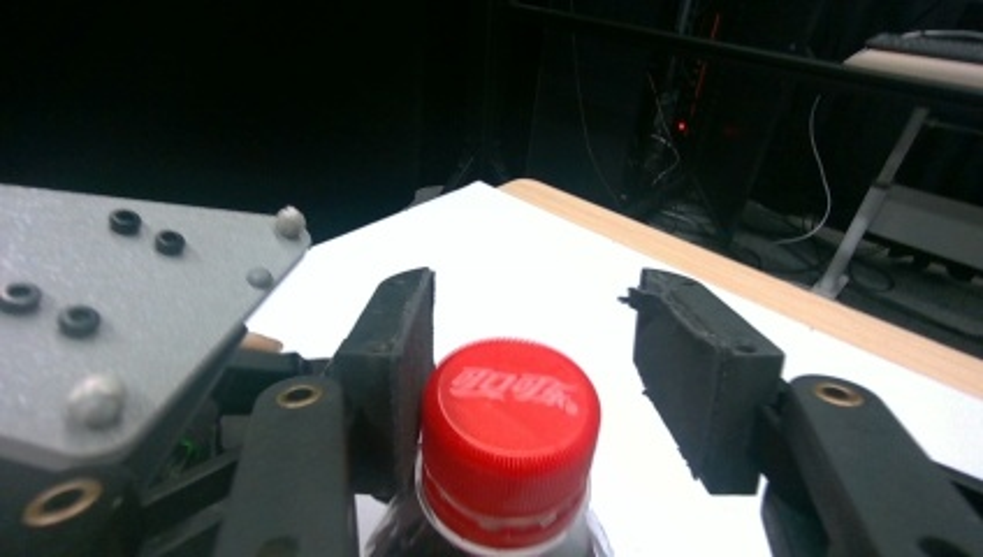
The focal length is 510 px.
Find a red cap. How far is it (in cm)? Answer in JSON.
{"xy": [508, 423], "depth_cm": 8.5}
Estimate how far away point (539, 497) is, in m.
0.081
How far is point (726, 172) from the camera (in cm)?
164.3
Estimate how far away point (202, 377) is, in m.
0.078
